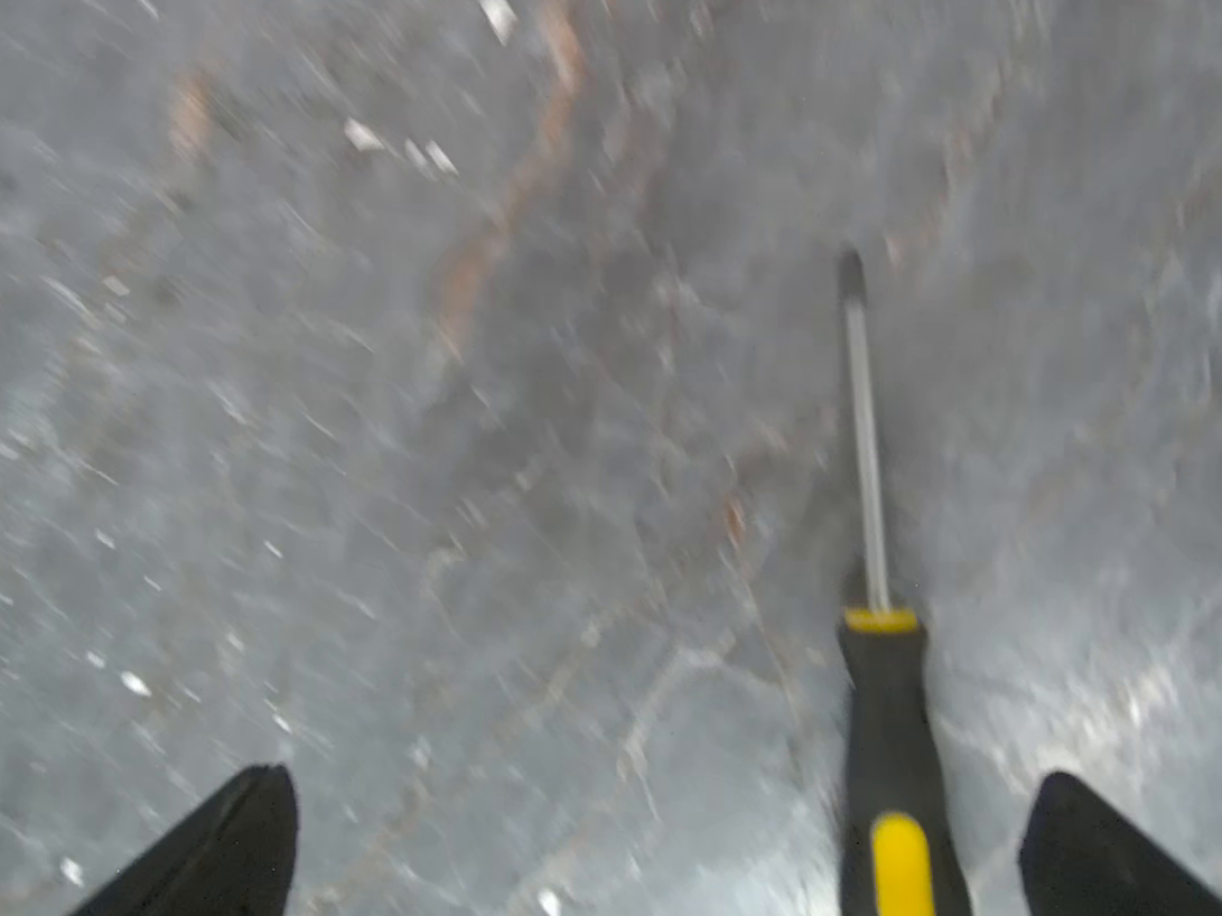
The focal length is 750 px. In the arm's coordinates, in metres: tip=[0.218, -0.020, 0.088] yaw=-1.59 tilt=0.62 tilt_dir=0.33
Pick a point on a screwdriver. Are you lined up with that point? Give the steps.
Screwdriver: at (903, 884)
Where the gripper would land if lowered vertically: (749, 643)
Offset right in the picture ≈ 0.031 m
Offset up in the picture ≈ -0.034 m
Picture right, in the arm's axes = (cos(yaw), sin(yaw)) = (cos(-1.59), sin(-1.59)) = (-0.019, -1.000)
Picture up, in the arm's axes = (-sin(yaw), cos(yaw)) = (1.000, -0.019)
Move = offset right × picture right + offset up × picture up = 0.031 × (-0.019, -1.000) + (-0.034) × (1.000, -0.019) = (-0.035, -0.030) m
New position = tip + move = (0.218, -0.020) + (-0.035, -0.030) = (0.183, -0.050) m
Length of the move = √((-0.035)² + (-0.030)²) = 0.046 m
Lined up (within 0.02 m)? 0.046 ≥ 0.02, so no
